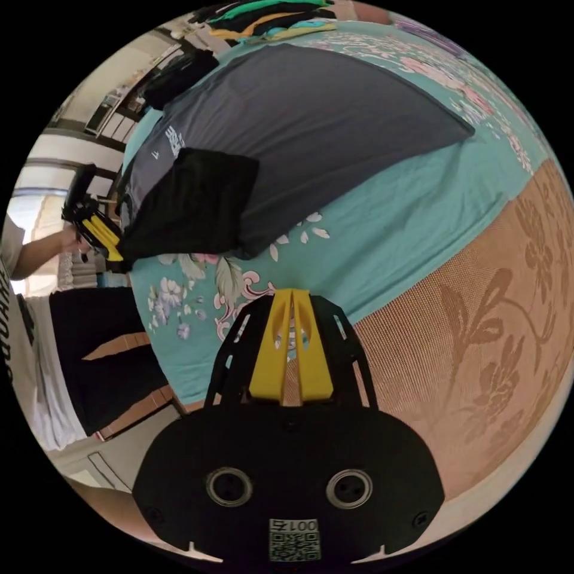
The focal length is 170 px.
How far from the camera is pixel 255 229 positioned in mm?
221

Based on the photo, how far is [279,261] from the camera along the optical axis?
0.22 meters

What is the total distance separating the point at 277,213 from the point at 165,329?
0.997ft

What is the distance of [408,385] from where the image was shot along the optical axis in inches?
7.24

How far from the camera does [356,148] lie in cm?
17.2

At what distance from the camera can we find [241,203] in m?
0.22

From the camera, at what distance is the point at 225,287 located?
0.24m

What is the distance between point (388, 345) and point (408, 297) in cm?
6.7

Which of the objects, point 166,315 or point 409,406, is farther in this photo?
point 166,315

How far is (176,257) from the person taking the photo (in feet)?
0.89

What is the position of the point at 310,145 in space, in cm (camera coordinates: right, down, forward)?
(3.3, -21.6, 18.8)

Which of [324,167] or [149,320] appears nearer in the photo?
[324,167]

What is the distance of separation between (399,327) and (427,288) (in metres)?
0.06

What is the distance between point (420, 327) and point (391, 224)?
0.444 feet

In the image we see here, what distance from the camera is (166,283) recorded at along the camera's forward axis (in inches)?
11.04

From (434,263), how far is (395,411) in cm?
22.1

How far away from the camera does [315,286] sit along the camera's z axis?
0.687ft

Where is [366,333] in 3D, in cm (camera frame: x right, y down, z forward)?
(10.2, 5.1, 20.1)

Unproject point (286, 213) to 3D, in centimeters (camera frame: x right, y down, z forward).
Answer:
(-0.3, -10.7, 20.8)

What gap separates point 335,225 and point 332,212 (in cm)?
1.8

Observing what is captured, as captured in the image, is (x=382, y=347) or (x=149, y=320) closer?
(x=382, y=347)
